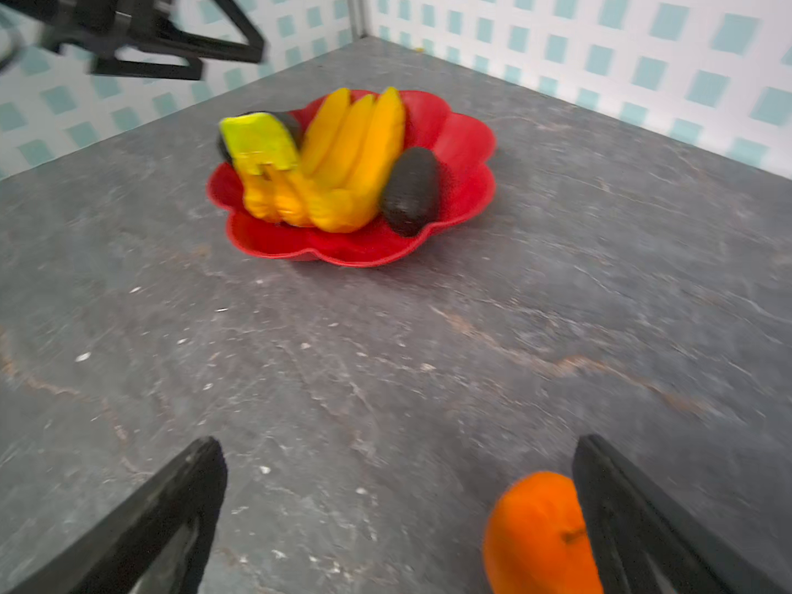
Prompt: If the camera rolled a full turn around its lens axis, which side of the image would the small orange seen at (537, 545) be on, right or left?
Response: Right.

Prompt: Suppose a robot drags the small orange seen at (537, 545) a little to the left. Relative to the image, is that away from the centre or toward the centre?
Response: Toward the centre.

